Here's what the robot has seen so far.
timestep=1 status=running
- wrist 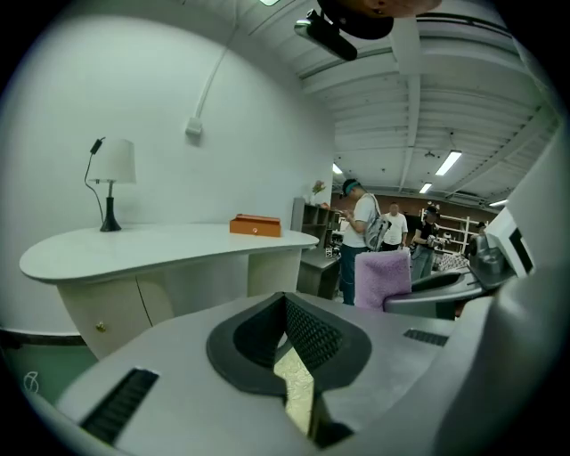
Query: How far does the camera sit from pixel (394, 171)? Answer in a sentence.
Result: Its depth is about 320.8 centimeters.
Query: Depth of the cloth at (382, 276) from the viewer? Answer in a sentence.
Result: Its depth is about 11.5 centimeters.
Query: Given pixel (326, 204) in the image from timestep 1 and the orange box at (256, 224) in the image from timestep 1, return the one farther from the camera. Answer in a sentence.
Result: That would be pixel (326, 204) in the image from timestep 1.
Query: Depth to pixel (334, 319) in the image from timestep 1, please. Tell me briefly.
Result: About 6.6 centimeters.
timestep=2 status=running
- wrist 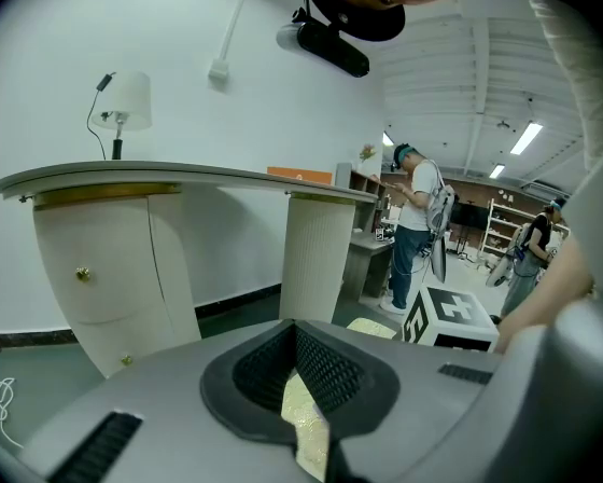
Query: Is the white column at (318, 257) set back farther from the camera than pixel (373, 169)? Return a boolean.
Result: False
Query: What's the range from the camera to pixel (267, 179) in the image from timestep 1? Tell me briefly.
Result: Looks like 109.9 centimeters.
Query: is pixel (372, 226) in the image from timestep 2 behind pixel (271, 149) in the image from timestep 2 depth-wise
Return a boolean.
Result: True
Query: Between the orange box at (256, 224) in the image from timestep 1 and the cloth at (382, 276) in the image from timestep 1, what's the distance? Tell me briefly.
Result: Looks like 54.1 centimeters.
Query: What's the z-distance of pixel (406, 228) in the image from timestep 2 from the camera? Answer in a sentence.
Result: That's 128.7 centimeters.
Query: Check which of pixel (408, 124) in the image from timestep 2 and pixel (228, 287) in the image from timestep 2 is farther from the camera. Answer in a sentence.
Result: My answer is pixel (408, 124) in the image from timestep 2.
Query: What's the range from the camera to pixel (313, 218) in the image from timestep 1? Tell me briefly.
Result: 158.5 centimeters, roughly.
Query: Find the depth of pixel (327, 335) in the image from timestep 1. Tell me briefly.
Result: Around 6.1 centimeters.
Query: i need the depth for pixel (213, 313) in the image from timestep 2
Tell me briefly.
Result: 86.1 centimeters.
